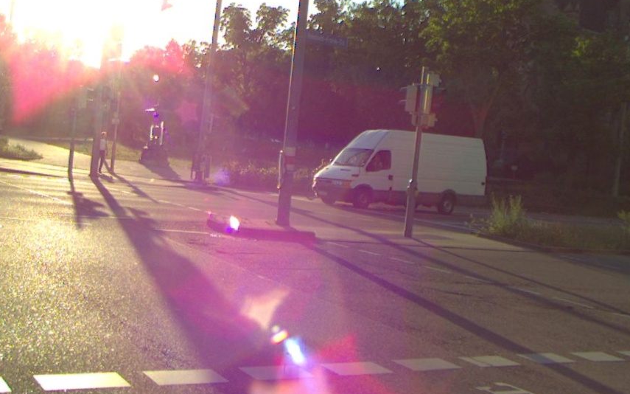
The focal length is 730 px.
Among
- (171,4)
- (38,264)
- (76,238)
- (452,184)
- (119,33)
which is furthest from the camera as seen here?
(452,184)

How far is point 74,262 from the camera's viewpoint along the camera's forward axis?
7.88 meters

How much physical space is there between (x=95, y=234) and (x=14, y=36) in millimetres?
30737

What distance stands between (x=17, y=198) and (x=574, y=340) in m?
10.3

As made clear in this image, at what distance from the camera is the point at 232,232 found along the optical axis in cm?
1281

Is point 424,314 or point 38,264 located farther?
point 424,314

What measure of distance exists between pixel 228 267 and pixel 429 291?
8.51ft

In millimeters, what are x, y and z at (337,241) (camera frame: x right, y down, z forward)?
(364, 780, 13754)

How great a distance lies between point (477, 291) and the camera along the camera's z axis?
1025cm

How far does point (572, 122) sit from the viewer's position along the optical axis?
4532cm

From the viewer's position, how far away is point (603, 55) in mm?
45445

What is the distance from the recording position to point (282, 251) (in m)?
11.3

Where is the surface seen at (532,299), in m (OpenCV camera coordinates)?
(2.73, 1.25, 10.25)

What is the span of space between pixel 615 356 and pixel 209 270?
4203 mm

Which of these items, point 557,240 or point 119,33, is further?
point 119,33

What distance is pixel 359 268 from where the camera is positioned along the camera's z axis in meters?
10.7

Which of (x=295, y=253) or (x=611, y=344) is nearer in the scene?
(x=611, y=344)

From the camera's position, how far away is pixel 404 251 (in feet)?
44.4

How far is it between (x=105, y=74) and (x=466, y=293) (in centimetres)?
1823

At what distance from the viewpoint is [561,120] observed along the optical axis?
4566 centimetres

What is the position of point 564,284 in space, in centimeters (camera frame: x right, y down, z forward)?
(374, 127, 1223)

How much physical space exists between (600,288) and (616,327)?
3.53 metres

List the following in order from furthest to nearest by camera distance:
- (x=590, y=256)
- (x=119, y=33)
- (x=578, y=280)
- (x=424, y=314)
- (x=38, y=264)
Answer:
(x=119, y=33) → (x=590, y=256) → (x=578, y=280) → (x=424, y=314) → (x=38, y=264)
